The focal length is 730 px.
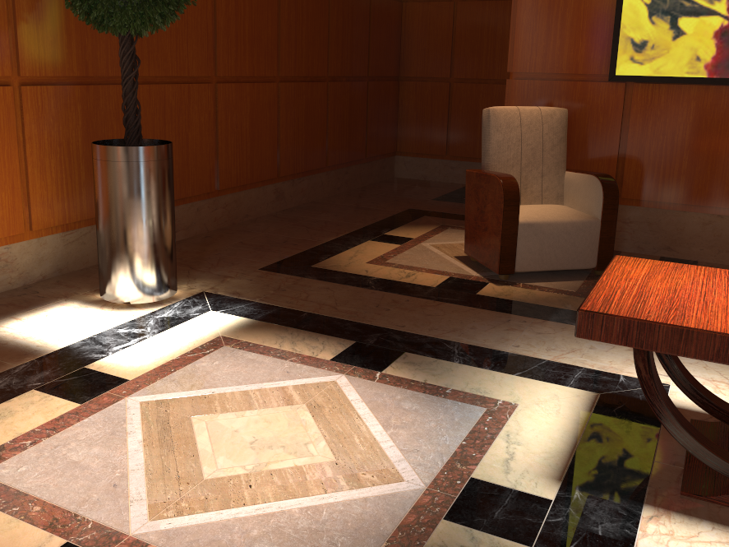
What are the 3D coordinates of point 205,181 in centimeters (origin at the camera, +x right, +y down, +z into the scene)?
(-111, -64, 504)

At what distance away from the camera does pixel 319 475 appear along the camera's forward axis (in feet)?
7.17

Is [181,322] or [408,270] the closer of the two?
[181,322]

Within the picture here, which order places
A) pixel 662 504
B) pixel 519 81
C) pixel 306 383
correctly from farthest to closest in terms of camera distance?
1. pixel 519 81
2. pixel 306 383
3. pixel 662 504

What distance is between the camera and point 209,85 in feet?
16.1

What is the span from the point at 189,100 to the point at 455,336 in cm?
256

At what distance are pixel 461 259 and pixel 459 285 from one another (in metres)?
0.57

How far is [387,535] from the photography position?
193 centimetres

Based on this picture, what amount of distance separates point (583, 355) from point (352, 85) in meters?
4.32

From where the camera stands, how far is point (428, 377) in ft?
9.50

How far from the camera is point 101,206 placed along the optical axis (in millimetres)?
3537

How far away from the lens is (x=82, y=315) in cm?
345

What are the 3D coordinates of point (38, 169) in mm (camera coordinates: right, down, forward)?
(-1718, -549, 3783)

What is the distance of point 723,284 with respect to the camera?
235 centimetres

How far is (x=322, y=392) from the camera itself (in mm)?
2728

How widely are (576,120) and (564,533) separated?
138 inches

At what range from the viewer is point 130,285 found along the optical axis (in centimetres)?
361

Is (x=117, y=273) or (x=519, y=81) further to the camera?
(x=519, y=81)

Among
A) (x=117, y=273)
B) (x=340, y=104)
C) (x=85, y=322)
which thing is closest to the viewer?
(x=85, y=322)

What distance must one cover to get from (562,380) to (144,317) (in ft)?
6.27

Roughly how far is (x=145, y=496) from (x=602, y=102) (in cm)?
391

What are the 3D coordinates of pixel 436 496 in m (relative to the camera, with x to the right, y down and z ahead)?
(0.21, 0.63, 2.11)
